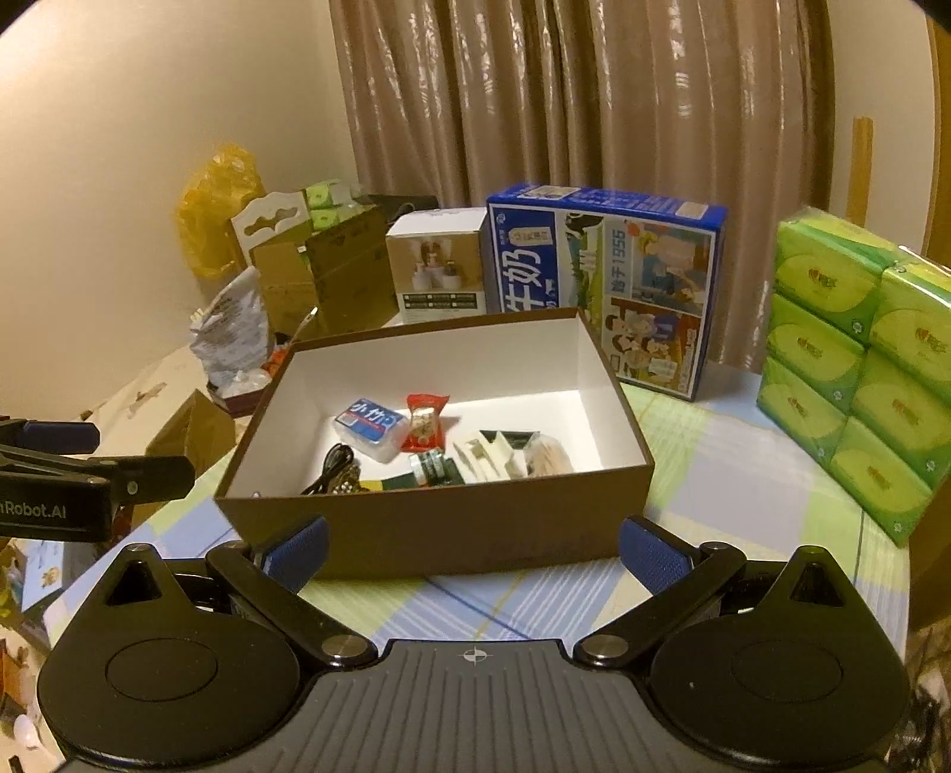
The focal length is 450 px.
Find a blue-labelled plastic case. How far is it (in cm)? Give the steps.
Location: (370, 427)
Endpoints: (359, 452), (380, 404)
Size in the image = √((380 - 359)² + (452 - 404)²) = 52 px
Real size ≈ 6.2 cm
Distance from the camera = focal length · real size / size in the image = 450 · 6.2 / 52 = 53.7 cm
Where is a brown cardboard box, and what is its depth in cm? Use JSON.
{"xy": [452, 530], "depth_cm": 32.6}
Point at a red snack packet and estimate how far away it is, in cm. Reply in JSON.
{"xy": [425, 424], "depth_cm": 49.2}
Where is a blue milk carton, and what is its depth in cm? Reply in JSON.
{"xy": [607, 286], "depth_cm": 48.3}
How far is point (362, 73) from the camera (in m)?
1.465
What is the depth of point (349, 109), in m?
1.565
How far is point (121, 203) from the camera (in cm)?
108.2
